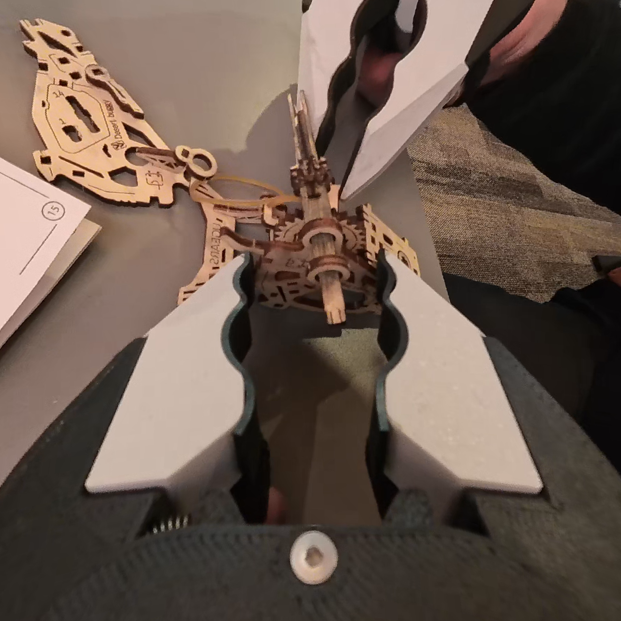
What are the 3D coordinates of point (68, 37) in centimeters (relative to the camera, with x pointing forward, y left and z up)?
(15.9, 10.4, 11.8)

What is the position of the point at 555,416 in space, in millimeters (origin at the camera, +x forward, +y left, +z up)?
(73, -47, -20)

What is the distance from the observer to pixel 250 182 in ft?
0.590

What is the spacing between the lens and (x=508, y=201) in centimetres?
155.4

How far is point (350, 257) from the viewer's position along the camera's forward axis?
133 millimetres

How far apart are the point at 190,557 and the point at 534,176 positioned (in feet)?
6.864

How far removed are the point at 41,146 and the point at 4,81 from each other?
31 millimetres

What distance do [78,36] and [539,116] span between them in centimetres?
25.8

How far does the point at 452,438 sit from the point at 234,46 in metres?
0.228

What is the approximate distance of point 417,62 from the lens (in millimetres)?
133

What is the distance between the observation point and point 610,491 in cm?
6.1

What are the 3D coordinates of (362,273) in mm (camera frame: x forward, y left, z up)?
(140, -20, 14)

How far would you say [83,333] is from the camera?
132 mm

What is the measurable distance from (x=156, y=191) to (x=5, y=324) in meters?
0.072

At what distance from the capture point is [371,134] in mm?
133

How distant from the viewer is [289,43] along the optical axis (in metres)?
0.225

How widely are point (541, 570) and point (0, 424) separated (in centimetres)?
13.8

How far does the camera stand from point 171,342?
9.1 cm
